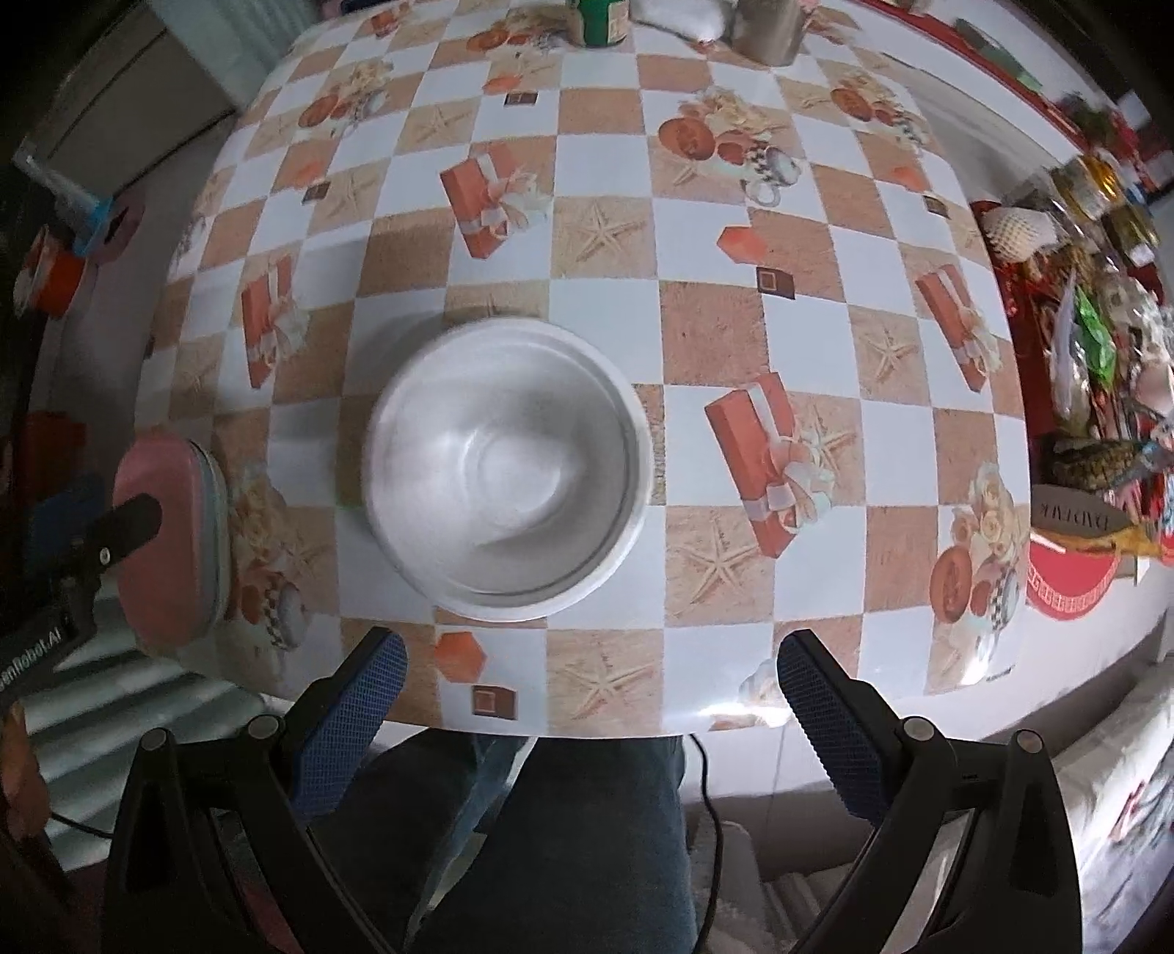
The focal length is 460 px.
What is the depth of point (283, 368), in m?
0.24
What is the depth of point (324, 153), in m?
0.25
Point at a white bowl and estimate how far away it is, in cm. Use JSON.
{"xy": [507, 470], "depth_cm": 23.1}
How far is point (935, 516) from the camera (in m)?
0.24
